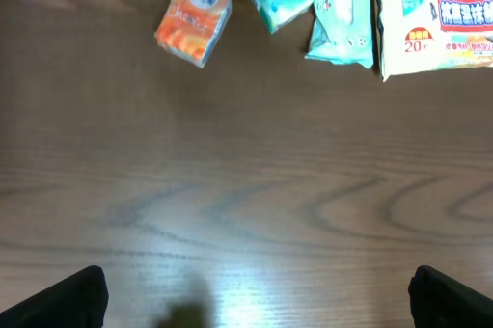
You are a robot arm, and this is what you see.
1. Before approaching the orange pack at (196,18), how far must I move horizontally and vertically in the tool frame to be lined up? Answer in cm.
left 5.8 centimetres; up 7.4 centimetres
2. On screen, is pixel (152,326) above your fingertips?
no
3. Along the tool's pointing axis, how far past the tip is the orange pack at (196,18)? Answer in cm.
27.3 centimetres
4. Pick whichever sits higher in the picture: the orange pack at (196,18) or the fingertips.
the orange pack at (196,18)
